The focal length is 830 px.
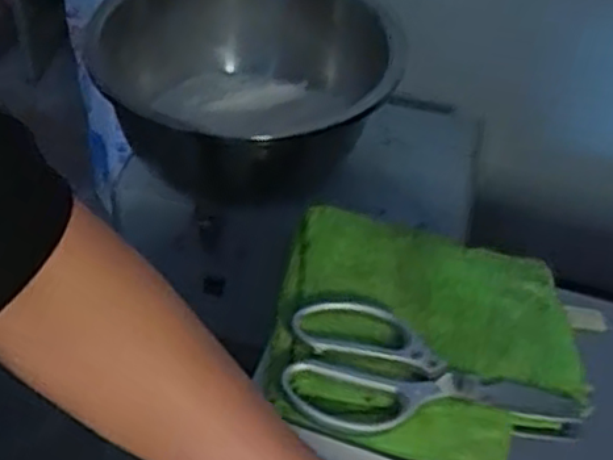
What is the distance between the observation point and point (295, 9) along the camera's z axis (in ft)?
3.980

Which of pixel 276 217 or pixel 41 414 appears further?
pixel 41 414

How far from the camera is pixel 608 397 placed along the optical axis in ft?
2.781

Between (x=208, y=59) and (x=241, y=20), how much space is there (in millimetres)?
82

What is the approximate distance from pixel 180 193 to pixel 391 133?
1.070 feet

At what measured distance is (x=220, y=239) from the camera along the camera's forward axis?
1178 millimetres

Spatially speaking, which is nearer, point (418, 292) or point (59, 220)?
point (59, 220)

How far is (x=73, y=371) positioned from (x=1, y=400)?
1056mm

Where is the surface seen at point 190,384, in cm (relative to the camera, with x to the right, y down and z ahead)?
(-5.0, 6.7, 36.1)

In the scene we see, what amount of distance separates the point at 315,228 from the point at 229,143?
0.963 feet

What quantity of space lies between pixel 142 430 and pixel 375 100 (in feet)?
2.216

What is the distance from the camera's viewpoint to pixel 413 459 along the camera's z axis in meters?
0.586

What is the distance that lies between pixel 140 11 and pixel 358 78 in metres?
0.362

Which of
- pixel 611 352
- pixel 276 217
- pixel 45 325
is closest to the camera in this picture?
pixel 45 325

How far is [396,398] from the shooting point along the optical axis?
23.85 inches

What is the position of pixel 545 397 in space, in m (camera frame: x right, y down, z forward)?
(0.166, 0.117, 0.614)

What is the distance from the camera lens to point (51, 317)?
33.8cm

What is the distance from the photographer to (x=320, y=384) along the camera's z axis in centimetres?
60.1

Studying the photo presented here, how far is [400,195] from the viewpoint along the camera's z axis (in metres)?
1.207

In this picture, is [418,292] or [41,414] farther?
[41,414]

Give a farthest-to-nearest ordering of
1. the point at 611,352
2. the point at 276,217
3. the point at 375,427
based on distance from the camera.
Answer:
the point at 276,217 → the point at 611,352 → the point at 375,427

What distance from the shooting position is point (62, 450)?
132.7 cm

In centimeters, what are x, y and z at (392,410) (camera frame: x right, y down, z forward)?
(6.0, 12.7, 60.7)
